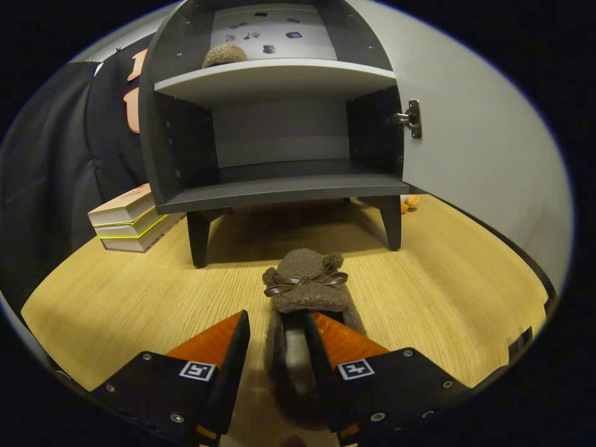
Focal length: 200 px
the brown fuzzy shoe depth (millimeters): 153
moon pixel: No moon visible.
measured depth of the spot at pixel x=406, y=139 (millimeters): 213
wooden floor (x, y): x=120, y=310
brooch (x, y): Brooch not found.
